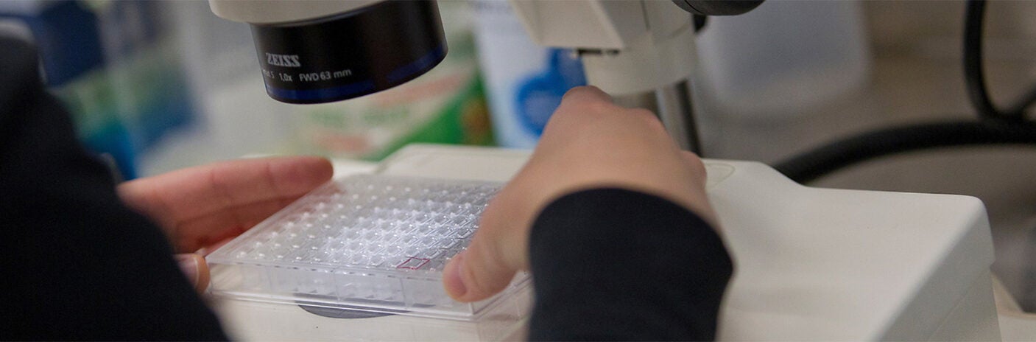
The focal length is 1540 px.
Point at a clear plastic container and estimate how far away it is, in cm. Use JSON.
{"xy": [361, 247], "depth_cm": 58.0}
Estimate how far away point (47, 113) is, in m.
0.438
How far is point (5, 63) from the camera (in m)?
0.432
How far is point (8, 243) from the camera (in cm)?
43.1
